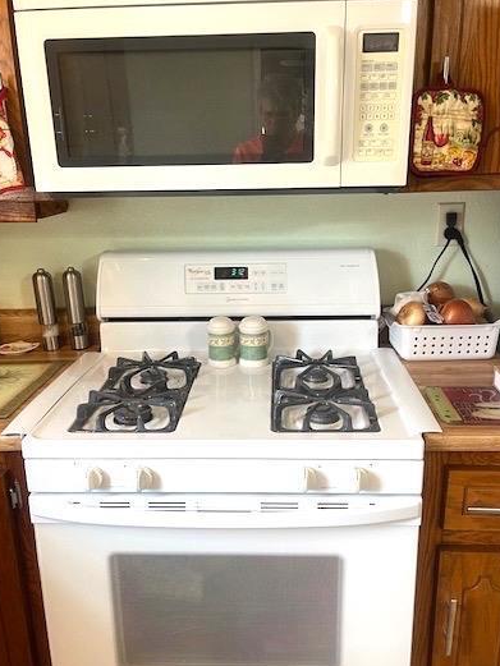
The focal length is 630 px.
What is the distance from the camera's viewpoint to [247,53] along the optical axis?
1.23m

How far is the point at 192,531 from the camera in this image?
1214mm

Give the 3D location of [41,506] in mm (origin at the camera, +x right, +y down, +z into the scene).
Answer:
(-403, 337, 1213)

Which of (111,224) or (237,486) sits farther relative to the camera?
(111,224)

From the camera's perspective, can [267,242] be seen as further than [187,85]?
Yes

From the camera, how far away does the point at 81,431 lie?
4.03 ft

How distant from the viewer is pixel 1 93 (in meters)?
1.30

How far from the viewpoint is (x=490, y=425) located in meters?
1.22

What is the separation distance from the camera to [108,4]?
3.96ft

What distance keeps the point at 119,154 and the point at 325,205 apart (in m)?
0.58

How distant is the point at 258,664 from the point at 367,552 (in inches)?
13.6

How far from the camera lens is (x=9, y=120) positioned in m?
1.32

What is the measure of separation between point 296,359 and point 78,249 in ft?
2.23

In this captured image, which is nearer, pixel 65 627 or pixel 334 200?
pixel 65 627

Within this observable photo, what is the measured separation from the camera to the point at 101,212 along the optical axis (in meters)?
1.68

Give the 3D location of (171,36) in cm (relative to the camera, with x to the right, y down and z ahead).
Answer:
(-15, -57, 122)

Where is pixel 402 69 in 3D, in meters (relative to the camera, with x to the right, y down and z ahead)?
(0.29, -0.51, 1.22)

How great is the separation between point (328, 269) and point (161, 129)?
0.55 metres

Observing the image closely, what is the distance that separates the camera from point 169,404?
1285 mm

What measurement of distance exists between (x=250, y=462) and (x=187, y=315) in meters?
0.56

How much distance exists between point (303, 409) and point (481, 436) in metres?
0.35
